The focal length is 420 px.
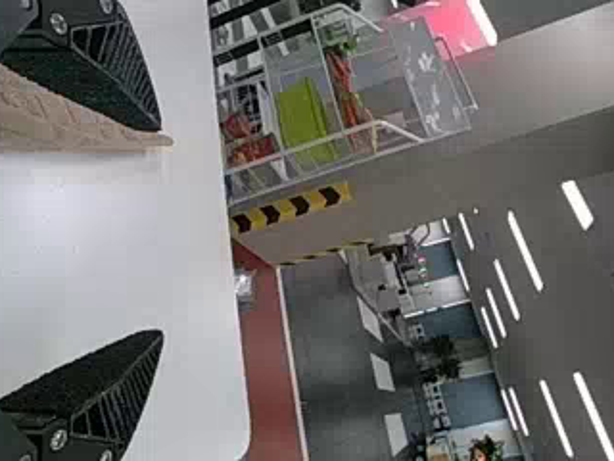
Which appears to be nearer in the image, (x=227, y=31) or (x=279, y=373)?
(x=279, y=373)

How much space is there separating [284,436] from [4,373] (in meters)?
2.697

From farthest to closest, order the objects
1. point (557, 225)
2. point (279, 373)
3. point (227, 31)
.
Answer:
point (557, 225), point (227, 31), point (279, 373)

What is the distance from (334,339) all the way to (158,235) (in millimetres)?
4354

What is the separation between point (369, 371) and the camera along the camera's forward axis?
6.000 meters

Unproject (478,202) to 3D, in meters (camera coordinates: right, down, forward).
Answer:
(1.174, -0.190, 2.786)

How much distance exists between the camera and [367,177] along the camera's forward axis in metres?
2.387

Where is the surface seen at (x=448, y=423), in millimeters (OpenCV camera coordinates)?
(3480, 4749, 10073)

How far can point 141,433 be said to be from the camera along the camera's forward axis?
329 mm

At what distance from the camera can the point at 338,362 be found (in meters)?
4.474

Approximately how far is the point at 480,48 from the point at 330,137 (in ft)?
4.654

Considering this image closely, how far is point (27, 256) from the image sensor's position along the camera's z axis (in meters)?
0.285

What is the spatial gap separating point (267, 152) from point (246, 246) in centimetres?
104.2

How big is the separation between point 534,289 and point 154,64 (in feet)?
22.252

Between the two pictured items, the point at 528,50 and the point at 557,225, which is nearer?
the point at 528,50

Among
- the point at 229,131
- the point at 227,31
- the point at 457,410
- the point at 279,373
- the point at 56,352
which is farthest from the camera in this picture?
the point at 457,410

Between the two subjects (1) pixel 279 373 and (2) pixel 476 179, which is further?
(1) pixel 279 373

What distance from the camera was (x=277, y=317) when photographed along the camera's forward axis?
3.140m

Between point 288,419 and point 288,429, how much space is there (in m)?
0.066

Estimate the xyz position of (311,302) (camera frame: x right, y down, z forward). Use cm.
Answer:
(5.5, 72.2, 419.7)

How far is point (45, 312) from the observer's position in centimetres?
28.5

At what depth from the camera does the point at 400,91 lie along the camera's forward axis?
254.4cm

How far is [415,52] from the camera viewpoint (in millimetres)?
2011
